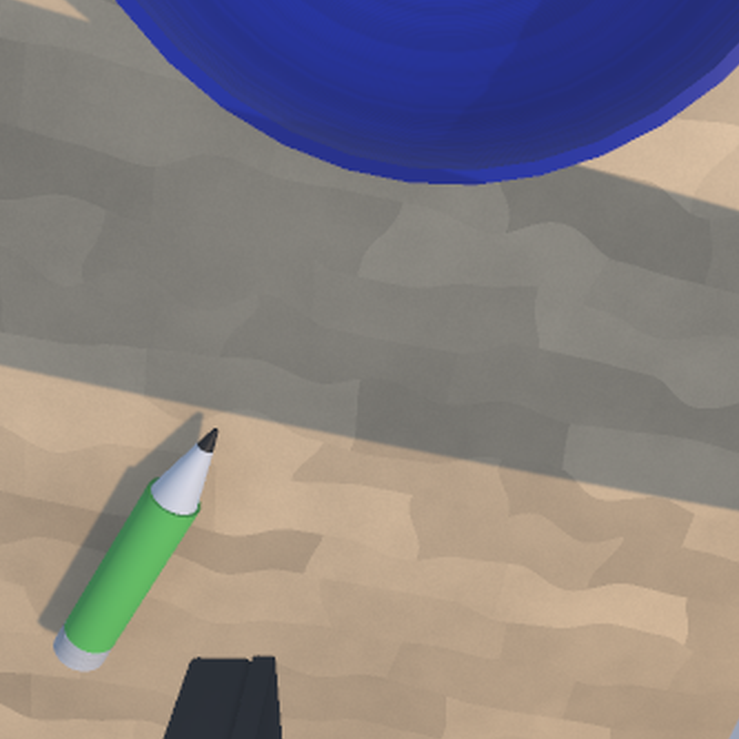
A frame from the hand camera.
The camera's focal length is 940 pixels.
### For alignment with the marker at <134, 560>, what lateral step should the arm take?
left by 9.6 centimeters

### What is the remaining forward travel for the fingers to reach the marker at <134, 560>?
14.9 centimeters

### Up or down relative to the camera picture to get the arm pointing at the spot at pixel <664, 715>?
down

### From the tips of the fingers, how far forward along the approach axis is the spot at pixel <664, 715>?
17.4 centimeters

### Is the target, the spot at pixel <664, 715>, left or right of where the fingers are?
right

